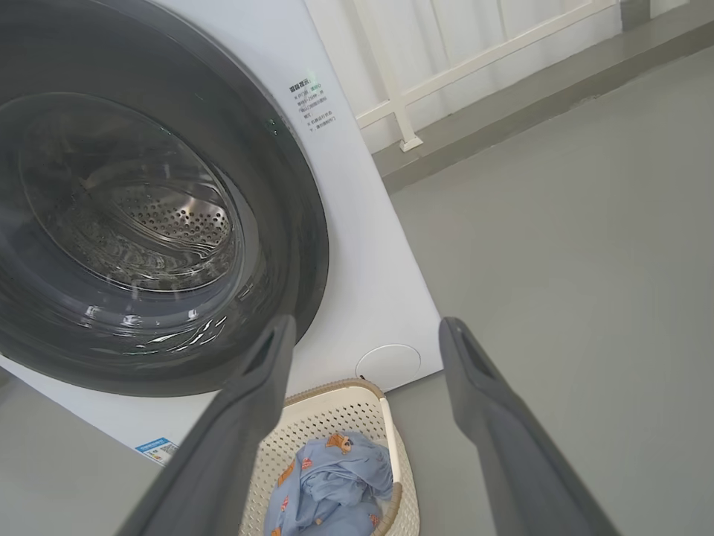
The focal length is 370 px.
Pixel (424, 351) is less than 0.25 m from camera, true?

no

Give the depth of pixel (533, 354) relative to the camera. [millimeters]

554 mm

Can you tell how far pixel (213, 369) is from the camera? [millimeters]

471 mm

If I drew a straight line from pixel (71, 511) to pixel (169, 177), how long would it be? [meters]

0.768 m

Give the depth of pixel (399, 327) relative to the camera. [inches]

20.3 in

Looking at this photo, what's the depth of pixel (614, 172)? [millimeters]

774 mm

